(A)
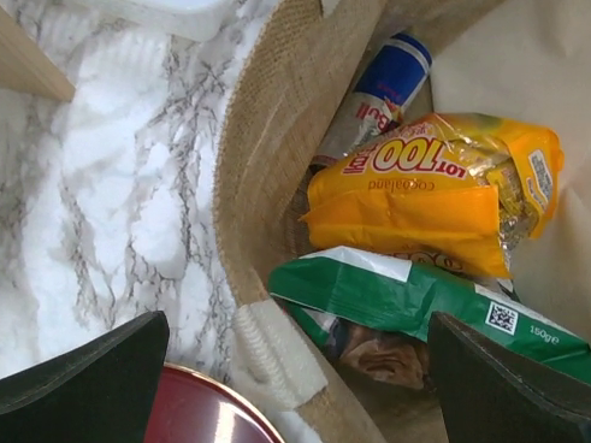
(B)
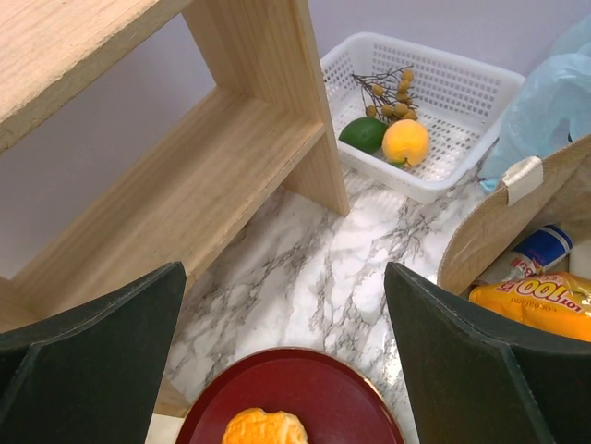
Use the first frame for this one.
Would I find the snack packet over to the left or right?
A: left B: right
B
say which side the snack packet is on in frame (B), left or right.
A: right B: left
A
